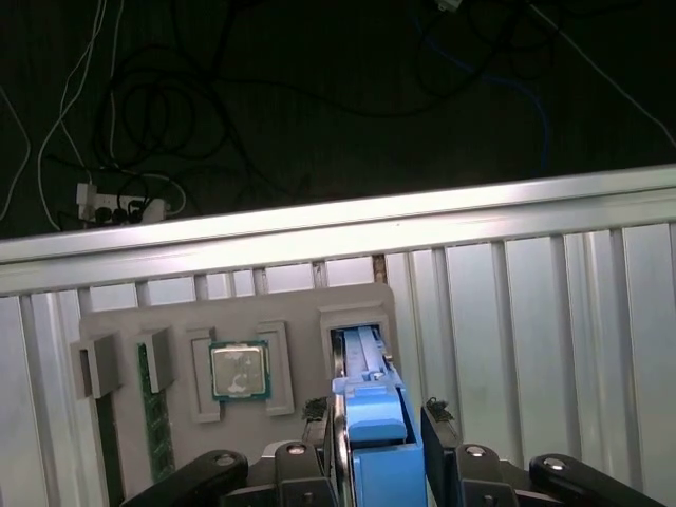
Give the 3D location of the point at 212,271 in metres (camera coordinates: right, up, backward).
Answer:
(-0.083, -0.009, -0.277)

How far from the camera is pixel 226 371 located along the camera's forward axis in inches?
10.22

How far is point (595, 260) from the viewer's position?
27.7 cm

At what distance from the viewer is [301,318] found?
0.270m

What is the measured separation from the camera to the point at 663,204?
0.902 feet

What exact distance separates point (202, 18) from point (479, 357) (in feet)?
3.740

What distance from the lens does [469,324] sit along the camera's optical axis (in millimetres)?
279

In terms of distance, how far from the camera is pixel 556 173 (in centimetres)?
110.1

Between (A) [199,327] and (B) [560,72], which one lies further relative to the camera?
(B) [560,72]

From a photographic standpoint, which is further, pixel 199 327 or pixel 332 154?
pixel 332 154

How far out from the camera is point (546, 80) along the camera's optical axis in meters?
1.086

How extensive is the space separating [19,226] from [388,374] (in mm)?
1301

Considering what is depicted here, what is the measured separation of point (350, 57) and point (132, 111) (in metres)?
0.589

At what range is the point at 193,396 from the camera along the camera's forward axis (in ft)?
0.866

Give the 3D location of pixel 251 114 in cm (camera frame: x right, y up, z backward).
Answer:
(-22.4, 37.6, -108.6)

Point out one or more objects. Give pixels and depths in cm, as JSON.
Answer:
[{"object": "green memory stick", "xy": [153, 417], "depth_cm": 25.4}, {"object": "grey parts holder", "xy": [307, 318], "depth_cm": 27.0}, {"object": "processor chip", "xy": [240, 370], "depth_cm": 25.9}, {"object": "disk", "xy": [377, 424], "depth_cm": 12.6}]

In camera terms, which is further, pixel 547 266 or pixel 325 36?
pixel 325 36

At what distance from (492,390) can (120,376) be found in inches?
9.69
